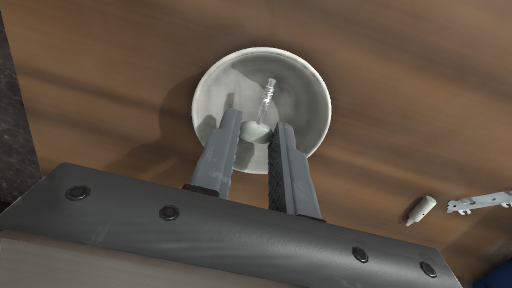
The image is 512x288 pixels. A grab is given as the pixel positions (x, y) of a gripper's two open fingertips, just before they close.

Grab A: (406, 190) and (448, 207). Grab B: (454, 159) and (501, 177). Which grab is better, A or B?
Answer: A

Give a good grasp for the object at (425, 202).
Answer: [[401, 206], [430, 214]]

